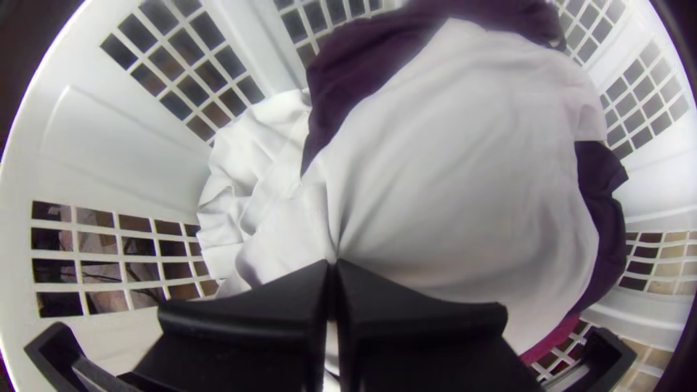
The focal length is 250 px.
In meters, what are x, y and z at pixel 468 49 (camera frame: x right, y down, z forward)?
(0.099, -0.108, 0.135)

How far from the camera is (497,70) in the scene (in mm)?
128

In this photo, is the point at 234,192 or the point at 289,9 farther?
the point at 234,192

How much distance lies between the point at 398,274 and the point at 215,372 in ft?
0.322

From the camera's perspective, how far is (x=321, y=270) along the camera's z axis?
9.6 centimetres

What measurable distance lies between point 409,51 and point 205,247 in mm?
256

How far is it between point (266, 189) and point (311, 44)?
0.473ft

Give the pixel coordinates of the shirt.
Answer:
[465, 168]

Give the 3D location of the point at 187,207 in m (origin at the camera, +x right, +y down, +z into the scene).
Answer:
(-0.149, 0.007, 0.230)

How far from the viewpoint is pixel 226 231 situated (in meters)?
0.219

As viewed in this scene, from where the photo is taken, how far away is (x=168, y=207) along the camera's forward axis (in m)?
0.209

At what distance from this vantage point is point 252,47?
176 millimetres

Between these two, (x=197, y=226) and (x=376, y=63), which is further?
(x=197, y=226)

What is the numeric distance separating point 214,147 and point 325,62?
0.144 metres

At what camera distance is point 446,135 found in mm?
124

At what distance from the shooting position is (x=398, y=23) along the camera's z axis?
0.537 feet

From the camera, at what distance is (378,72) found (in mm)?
170

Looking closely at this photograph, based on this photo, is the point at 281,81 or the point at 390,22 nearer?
the point at 390,22
